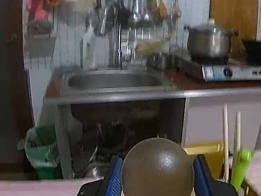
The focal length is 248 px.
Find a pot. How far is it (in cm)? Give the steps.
Pixel: (211, 41)
Edge pixels: (187, 41), (231, 41)
Apparent span = 231 - 187 = 44 px
Real span ≈ 23.8 cm
Distance = focal length * real span / apparent span = 248 * 23.8 / 44 = 134.1 cm
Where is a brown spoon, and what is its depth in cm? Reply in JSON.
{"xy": [158, 182], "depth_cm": 10.9}
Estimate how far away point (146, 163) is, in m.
0.11
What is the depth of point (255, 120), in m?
1.39
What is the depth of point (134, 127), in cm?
137.3
